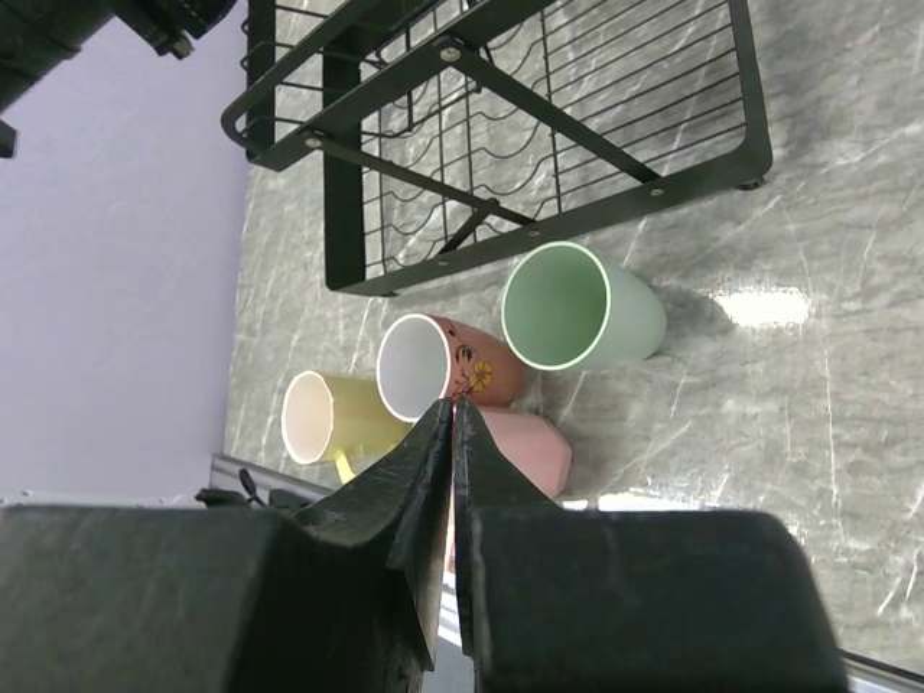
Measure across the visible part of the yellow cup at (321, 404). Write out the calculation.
Real size: about 9.4 cm
Edges: (298, 376), (364, 458)
Size in pixels = sqrt((364 - 298)^2 + (458 - 376)^2) = 105 px
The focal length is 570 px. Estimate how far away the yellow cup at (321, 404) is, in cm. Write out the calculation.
Distance = focal length * real size / size in pixels = 570 * 9.4 / 105 = 51.0 cm
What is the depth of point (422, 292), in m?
0.576
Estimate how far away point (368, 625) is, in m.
0.056
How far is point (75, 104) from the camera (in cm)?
73.3
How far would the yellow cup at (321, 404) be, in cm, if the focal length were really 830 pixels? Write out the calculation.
Distance = focal length * real size / size in pixels = 830 * 9.4 / 105 = 74.3 cm
